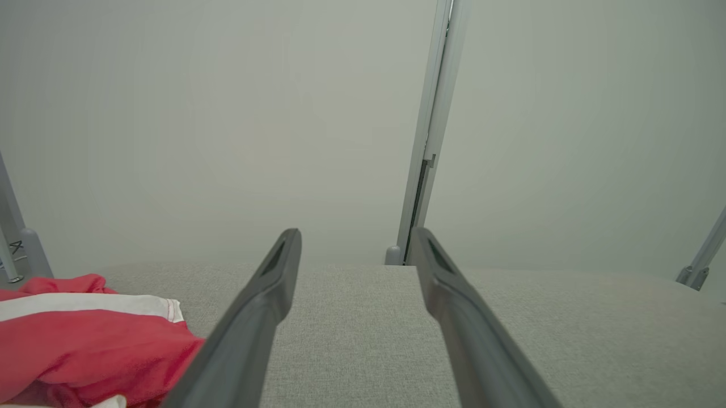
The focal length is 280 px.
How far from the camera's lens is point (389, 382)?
245mm

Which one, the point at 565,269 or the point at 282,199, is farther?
the point at 565,269

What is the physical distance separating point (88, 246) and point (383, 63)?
866mm

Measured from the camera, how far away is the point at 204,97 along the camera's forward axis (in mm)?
592

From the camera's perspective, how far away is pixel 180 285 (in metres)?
0.36

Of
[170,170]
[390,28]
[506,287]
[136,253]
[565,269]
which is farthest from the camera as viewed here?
[565,269]

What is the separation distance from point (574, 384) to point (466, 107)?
576mm

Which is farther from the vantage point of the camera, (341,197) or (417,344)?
(341,197)

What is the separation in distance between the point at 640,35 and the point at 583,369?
31.13 inches

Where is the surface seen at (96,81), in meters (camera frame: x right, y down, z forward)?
(-0.559, -0.279, 0.556)

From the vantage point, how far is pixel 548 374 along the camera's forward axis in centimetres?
26.6

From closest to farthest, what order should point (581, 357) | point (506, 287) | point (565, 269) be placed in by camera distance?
point (581, 357)
point (506, 287)
point (565, 269)

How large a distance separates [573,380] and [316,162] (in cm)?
59.2

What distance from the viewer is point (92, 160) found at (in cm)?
61.5

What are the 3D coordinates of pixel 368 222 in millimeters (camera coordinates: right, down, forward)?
(15, 21, 744)

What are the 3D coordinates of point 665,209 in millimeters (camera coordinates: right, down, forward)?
(906, -13, 789)

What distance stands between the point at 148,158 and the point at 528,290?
81.0 cm

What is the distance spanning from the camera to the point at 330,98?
620mm

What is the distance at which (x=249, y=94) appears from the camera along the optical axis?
0.60m

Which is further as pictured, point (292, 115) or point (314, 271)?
point (292, 115)

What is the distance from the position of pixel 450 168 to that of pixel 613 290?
1.335ft

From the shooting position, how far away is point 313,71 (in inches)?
23.44

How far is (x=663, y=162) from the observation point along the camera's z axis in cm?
73.3
